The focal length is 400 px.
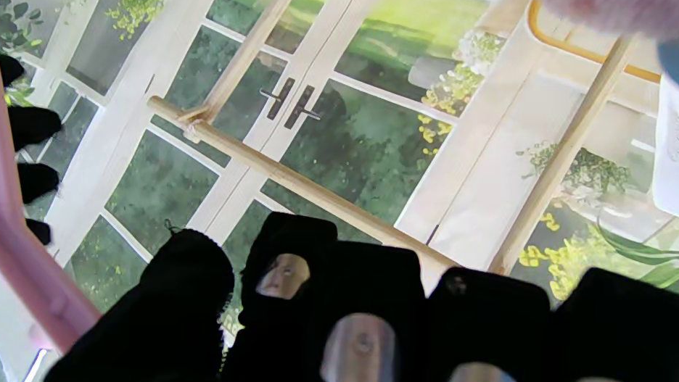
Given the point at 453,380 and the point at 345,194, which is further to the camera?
the point at 345,194

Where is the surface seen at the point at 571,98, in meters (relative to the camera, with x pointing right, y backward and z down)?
(0.273, -0.482, -0.108)

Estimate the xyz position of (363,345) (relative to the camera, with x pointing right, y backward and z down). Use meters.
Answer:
(0.005, -0.082, 0.033)

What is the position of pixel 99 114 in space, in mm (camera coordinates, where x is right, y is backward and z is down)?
(-471, -765, -150)

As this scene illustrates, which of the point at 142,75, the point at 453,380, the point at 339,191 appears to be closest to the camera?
the point at 453,380

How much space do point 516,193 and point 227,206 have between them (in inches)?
15.72

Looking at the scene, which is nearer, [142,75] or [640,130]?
[640,130]

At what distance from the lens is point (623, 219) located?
0.447 metres

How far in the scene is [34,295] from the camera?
0.445 feet

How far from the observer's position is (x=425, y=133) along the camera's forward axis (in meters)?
0.531

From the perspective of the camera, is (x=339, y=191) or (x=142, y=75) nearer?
(x=339, y=191)

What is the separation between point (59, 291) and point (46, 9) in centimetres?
107.5

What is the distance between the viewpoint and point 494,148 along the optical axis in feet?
1.615

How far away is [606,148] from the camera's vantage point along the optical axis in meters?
0.482

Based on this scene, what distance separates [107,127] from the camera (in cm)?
74.7

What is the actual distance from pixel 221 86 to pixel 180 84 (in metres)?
0.381

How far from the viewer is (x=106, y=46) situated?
2.684 feet

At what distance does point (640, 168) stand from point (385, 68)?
33.5cm

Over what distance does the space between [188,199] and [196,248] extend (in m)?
0.557

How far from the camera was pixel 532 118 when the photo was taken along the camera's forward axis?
489 millimetres

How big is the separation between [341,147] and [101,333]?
495 mm

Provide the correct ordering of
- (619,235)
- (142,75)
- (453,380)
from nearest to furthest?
(453,380), (619,235), (142,75)

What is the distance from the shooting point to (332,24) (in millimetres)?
631
